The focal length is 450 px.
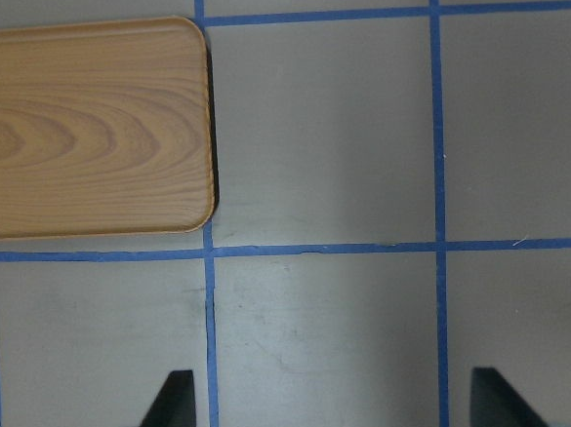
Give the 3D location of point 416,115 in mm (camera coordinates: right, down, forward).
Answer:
(135, -101, 462)

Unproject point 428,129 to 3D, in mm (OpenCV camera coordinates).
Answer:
(147, -87, 461)

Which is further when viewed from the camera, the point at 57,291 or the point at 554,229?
the point at 57,291

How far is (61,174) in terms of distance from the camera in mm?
487

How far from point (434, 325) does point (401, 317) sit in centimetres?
3.5

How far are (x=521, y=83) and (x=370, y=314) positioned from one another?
0.928 feet

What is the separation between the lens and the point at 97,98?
482 millimetres

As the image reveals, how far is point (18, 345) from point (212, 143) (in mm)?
308

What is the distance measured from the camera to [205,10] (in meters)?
0.47

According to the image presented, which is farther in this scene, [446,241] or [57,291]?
[57,291]

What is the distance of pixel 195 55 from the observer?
1.549 feet

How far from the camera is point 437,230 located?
46.3cm

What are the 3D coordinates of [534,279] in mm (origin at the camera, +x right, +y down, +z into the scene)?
(256, 68, 457)

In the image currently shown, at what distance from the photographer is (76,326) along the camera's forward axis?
493 millimetres

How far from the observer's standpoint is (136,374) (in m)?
0.49

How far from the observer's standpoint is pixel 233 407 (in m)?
0.48

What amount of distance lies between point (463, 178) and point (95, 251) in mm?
395

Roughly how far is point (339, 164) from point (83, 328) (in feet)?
1.07

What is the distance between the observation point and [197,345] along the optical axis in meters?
0.48

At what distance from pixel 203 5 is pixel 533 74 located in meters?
0.35
